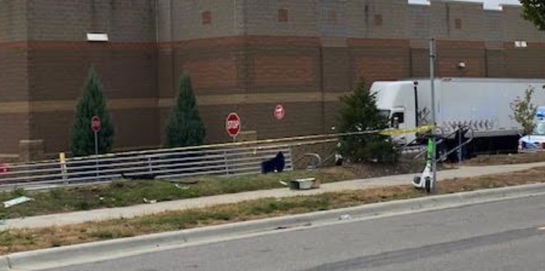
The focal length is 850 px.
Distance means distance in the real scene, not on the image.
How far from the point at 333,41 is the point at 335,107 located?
3.54m

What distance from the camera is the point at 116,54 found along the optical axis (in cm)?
4401

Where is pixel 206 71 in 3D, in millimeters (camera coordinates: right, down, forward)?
(-3340, -3269, 43447)

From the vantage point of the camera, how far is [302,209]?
611 inches

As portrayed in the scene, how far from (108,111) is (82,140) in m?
3.08

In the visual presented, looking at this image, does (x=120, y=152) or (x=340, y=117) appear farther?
(x=120, y=152)

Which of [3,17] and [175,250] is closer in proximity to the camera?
[175,250]

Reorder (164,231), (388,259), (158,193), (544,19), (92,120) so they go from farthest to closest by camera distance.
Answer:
(92,120) → (544,19) → (158,193) → (164,231) → (388,259)

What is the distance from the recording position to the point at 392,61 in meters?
48.2

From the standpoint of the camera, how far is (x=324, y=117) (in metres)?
45.1

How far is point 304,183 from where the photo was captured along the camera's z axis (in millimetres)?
18704

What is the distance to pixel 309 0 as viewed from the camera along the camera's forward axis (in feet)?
146

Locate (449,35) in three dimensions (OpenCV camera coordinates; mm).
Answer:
(10689, -6000, 51436)

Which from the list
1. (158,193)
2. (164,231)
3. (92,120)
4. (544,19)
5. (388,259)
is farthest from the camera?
(92,120)

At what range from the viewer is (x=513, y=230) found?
12729mm

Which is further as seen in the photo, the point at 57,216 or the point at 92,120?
the point at 92,120

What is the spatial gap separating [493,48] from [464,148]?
821 inches

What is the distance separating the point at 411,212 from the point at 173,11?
3076cm

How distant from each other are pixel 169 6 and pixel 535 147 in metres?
20.7

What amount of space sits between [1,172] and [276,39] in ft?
65.9

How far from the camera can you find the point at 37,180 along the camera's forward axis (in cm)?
2894

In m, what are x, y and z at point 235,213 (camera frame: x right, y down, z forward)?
(-0.64, 1.36, 14.88)

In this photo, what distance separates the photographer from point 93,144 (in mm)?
39971
